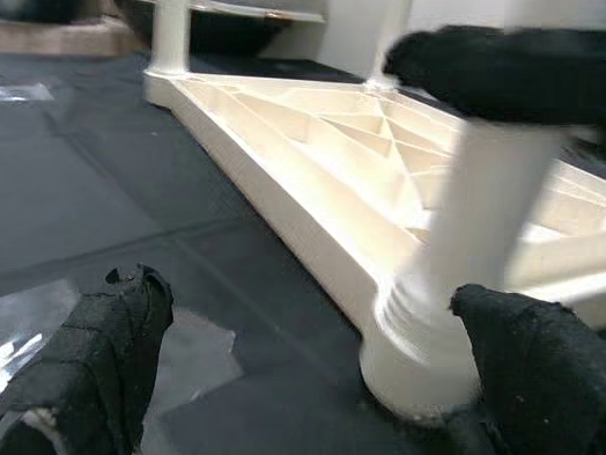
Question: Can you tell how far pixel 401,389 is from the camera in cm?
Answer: 16.8 centimeters

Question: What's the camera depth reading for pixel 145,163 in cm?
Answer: 33.9 centimeters

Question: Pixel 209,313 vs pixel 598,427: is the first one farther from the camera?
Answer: Yes

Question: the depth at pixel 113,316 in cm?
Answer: 7.6 centimeters

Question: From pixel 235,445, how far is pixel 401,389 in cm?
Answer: 6.1 centimeters

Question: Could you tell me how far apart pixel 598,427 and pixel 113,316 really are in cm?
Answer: 7.2 centimeters

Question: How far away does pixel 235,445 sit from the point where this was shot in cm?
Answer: 15.5 centimeters

